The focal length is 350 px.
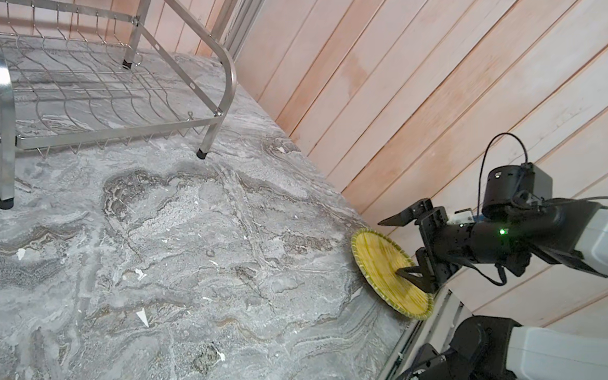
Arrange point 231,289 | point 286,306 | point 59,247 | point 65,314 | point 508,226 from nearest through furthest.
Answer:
point 65,314
point 59,247
point 231,289
point 286,306
point 508,226

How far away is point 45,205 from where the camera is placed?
1.074 ft

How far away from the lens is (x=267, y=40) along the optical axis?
2.949 ft

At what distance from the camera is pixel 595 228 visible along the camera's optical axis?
16.93 inches

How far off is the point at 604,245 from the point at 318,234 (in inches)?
13.26

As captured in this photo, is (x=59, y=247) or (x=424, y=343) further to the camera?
(x=424, y=343)

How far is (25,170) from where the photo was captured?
1.112 ft

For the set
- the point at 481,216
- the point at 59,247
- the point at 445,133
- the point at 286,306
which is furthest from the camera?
the point at 445,133

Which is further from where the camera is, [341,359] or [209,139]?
[209,139]

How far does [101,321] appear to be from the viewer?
290 mm

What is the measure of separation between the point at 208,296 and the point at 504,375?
33.9 centimetres

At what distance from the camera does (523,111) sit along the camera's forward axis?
0.710 metres

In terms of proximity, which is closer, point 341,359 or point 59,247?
point 59,247

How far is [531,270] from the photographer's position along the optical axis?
0.729 metres

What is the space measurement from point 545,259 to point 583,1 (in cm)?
40.2

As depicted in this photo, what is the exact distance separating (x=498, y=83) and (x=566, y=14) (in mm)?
114

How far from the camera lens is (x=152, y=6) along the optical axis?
0.679 meters

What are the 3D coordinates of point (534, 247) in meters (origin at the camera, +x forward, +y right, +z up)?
(0.480, 0.263, -0.068)

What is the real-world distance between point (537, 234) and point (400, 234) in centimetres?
34.5

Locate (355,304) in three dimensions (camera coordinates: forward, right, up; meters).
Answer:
(0.551, 0.072, -0.167)

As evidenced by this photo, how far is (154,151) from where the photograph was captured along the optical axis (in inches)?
19.46

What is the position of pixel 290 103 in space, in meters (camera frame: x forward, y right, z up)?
(0.899, -0.044, 0.198)

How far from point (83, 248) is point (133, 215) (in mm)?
77
